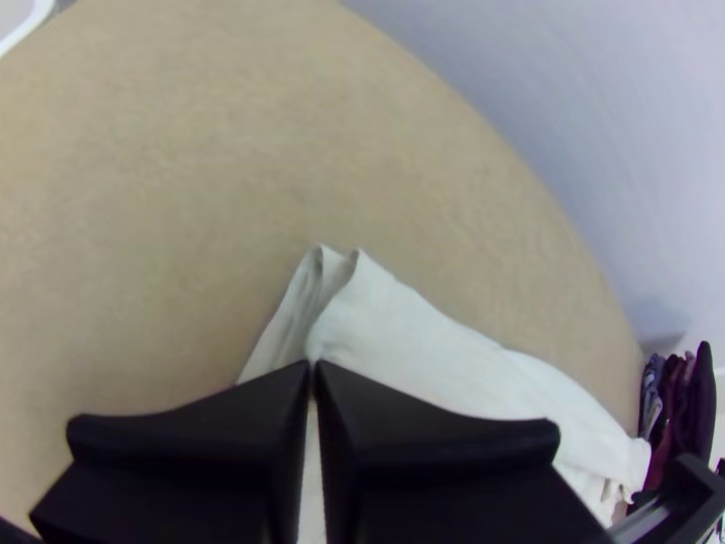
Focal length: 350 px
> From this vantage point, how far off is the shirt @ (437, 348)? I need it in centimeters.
18.2 centimeters
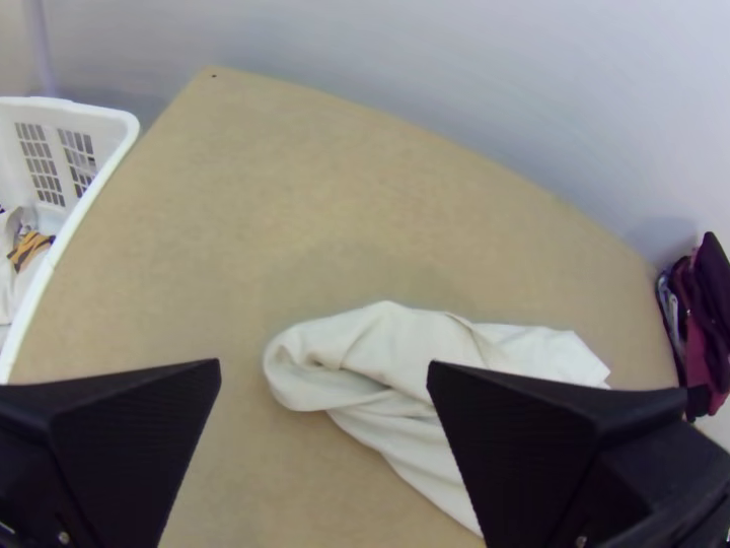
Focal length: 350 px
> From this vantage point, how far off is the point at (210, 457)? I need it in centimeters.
21.7 centimeters
